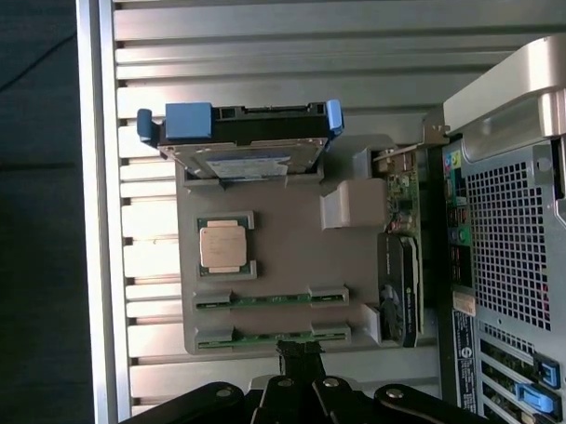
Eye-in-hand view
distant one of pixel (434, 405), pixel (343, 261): pixel (343, 261)
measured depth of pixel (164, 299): 14.2 inches
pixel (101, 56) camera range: 14.6 inches
